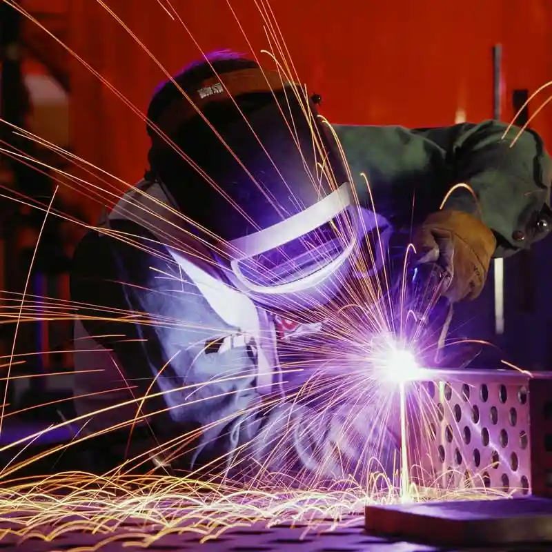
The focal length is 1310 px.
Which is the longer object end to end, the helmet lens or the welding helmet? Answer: the welding helmet
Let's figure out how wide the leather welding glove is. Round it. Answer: 11 cm
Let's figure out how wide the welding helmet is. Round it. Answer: 20 cm
